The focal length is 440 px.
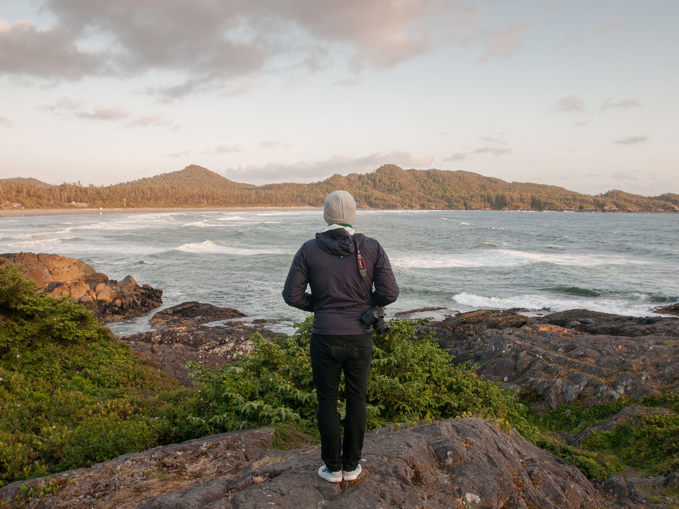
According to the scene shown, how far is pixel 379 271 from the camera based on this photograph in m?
3.64

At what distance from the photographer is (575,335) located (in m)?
12.7

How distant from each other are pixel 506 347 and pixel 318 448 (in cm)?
805

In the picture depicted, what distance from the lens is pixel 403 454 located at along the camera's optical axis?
382cm

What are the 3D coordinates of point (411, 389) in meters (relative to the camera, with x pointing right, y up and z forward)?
(0.90, -1.68, 5.52)

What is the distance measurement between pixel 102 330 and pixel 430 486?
8.76 metres

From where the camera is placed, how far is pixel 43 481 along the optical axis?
12.4 feet

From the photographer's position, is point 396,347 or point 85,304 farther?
point 85,304

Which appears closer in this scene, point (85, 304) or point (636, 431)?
point (636, 431)

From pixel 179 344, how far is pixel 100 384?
18.2ft

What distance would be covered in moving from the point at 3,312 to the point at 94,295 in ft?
36.3

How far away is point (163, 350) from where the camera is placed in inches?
453

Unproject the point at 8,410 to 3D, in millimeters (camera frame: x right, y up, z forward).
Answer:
(-4253, -2008, 5818)

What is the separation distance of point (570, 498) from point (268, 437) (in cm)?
308

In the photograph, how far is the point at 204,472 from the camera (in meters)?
4.23

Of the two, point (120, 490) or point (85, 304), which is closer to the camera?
point (120, 490)

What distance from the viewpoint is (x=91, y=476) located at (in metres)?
3.99

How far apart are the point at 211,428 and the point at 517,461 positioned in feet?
11.2

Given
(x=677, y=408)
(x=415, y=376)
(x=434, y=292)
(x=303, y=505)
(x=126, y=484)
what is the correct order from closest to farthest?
1. (x=303, y=505)
2. (x=126, y=484)
3. (x=415, y=376)
4. (x=677, y=408)
5. (x=434, y=292)

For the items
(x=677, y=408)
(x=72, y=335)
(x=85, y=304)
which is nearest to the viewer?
(x=677, y=408)

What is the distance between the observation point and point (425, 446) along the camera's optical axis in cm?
399

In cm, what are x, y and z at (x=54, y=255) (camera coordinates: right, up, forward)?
(-1338, -6, 2124)

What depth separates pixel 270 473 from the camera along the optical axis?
3.74 meters
